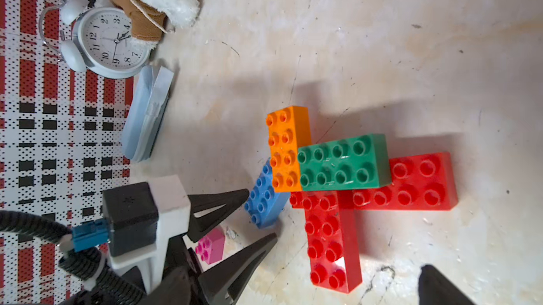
Reading the picture as a north-up map, is the orange brick at (286, 123) further north than the blue brick at (266, 203)?
Answer: yes
If you sort the green brick at (348, 163) and the blue brick at (266, 203) by x ascending, which is at index 0, the green brick at (348, 163) or the blue brick at (266, 203)?
Answer: the blue brick
Which side of the frame, right or left, would you cut away to lose the green brick at (348, 163) while keeping the blue brick at (266, 203)?
Answer: right
